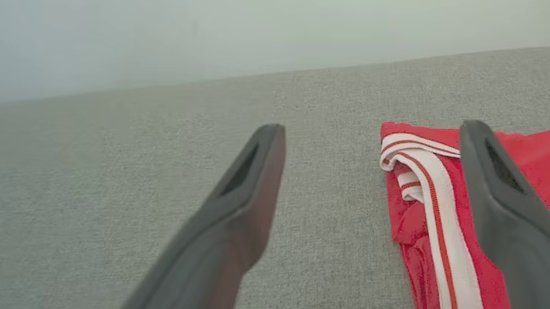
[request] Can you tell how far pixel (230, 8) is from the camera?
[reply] Around 57.7 centimeters.
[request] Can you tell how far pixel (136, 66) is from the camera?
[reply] Around 65.0 centimeters.
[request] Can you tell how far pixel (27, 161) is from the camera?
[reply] Around 39.3 centimeters.
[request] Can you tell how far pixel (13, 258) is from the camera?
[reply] Around 30.5 centimeters.
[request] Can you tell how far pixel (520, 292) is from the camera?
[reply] Around 6.9 centimeters.
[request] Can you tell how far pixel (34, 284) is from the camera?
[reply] Around 28.5 centimeters.
